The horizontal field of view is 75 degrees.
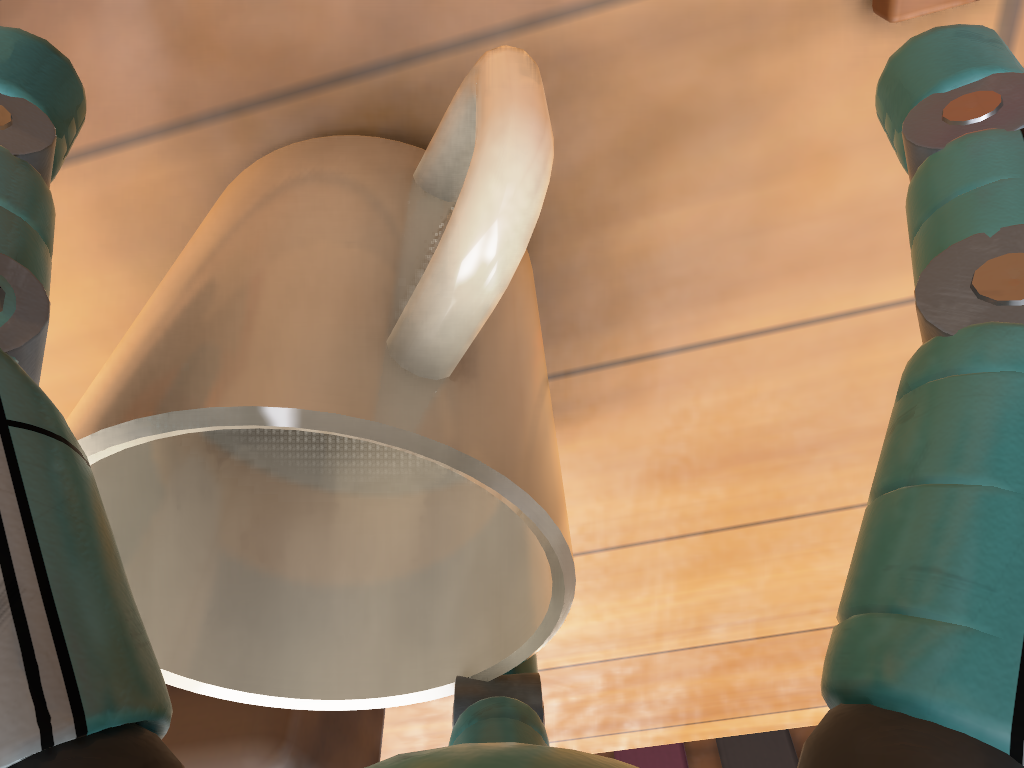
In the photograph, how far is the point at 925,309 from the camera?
7.0 cm

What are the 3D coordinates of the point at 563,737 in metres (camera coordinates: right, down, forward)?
(0.032, 0.219, 0.413)

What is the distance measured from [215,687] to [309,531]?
1.68 inches

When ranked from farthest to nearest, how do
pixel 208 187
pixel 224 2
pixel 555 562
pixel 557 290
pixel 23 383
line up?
pixel 557 290 → pixel 208 187 → pixel 224 2 → pixel 555 562 → pixel 23 383

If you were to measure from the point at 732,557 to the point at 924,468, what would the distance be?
0.240 meters

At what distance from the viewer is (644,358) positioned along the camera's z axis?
0.677 ft

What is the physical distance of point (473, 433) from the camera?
9.6 cm

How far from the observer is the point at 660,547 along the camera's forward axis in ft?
0.906

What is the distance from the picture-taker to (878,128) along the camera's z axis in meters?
0.160

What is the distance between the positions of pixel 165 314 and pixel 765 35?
134 mm

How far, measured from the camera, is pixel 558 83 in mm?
150

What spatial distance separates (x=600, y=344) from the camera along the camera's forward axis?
20.2 cm

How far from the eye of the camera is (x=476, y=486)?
0.563 feet

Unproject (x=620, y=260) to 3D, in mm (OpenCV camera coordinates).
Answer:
(30, -34, 182)

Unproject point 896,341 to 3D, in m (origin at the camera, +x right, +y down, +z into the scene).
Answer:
(0.118, -0.013, 0.205)

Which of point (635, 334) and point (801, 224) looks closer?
point (801, 224)

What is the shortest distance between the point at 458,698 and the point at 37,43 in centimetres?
13.2

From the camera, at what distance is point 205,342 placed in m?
0.095

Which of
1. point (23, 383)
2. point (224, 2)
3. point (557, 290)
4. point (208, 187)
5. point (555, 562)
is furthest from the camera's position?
point (557, 290)

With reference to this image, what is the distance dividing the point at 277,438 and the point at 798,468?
0.594 feet

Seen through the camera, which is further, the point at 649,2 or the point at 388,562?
the point at 388,562

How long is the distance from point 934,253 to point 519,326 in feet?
0.237

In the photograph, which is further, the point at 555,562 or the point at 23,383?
the point at 555,562
